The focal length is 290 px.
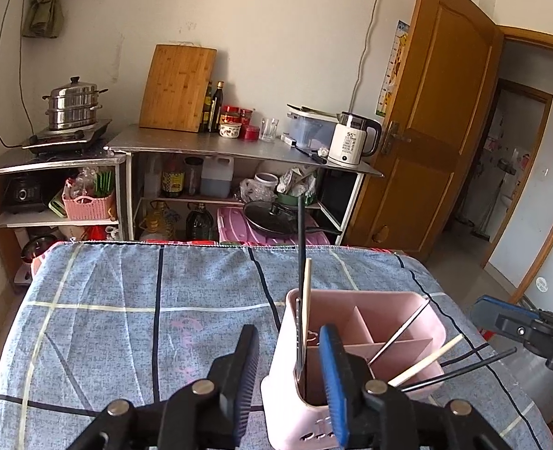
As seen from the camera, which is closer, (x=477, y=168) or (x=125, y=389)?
(x=125, y=389)

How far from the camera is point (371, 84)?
4.990 ft

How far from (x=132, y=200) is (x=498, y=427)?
50.86 inches

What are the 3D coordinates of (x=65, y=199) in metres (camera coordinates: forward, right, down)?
(0.921, -0.852, -0.132)

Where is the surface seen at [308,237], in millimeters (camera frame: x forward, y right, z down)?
(1421, 159, 62)

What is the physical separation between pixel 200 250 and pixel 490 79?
195.7 cm

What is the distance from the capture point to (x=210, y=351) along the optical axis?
12.10 inches

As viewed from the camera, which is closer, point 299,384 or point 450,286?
point 299,384

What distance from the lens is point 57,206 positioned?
93.8cm

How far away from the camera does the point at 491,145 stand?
276.5cm

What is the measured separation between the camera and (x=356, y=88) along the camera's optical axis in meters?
1.513

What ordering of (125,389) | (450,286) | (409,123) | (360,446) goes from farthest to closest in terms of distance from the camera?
(450,286) → (409,123) → (125,389) → (360,446)

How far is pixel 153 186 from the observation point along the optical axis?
1320 mm

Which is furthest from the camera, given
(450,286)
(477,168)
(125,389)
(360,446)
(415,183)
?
(477,168)

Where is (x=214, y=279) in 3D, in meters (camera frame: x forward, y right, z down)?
(0.428, -0.096, 0.082)

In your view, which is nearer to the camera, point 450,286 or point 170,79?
point 170,79

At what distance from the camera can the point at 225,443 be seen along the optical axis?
0.060m

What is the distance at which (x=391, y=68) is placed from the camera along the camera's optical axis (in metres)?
1.468

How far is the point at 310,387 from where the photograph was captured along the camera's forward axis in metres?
0.215

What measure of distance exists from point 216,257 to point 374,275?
0.301m

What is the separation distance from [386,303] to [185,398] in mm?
236

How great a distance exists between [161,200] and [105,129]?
1.554ft

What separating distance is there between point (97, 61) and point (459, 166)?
2.172m
